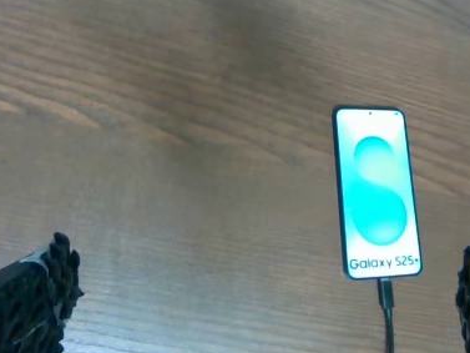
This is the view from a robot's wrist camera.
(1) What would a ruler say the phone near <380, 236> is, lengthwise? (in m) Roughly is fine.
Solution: ~0.16 meters
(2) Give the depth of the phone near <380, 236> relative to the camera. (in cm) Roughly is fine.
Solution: ~37 centimeters
